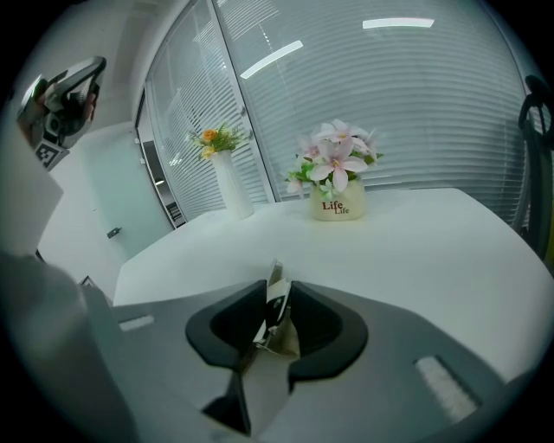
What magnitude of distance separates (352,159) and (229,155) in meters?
0.38

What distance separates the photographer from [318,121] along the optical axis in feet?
1.12

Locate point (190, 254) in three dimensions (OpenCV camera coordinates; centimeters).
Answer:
(-25.3, 10.4, 32.8)

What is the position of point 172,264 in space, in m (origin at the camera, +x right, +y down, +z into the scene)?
(-0.302, 0.131, 0.304)

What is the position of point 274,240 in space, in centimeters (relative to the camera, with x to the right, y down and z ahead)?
(-0.7, 4.7, 27.0)

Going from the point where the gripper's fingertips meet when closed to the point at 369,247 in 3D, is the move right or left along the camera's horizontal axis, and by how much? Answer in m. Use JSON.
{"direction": "right", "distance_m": 0.141}

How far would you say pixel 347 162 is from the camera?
16.3 centimetres

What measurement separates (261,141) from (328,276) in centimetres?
48.9

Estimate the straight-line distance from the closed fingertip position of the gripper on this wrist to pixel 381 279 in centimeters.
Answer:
12.7

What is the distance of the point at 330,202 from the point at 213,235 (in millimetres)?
366

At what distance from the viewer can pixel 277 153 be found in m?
0.45

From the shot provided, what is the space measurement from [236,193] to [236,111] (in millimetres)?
348

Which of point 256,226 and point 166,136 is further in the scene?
point 166,136

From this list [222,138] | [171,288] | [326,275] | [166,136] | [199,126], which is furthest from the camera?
[166,136]

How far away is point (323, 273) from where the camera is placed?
15.8 centimetres

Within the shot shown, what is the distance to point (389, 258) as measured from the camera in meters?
0.14

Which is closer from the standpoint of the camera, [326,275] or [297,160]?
[326,275]

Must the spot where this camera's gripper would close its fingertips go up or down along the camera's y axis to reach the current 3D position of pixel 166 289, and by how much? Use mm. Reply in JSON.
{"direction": "down", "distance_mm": 100}

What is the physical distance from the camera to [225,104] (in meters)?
0.43

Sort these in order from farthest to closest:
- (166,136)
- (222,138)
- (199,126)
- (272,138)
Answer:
(166,136)
(199,126)
(272,138)
(222,138)

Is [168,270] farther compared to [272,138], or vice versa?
[272,138]

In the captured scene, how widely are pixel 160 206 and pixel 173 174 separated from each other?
111.3cm

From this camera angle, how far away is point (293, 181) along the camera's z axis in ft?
0.88

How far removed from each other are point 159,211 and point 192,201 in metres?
1.29

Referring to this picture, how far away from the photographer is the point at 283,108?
1.195 ft

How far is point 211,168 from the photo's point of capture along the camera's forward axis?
647 millimetres

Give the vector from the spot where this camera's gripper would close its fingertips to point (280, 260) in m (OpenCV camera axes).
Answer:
(0.011, 0.016, 0.102)
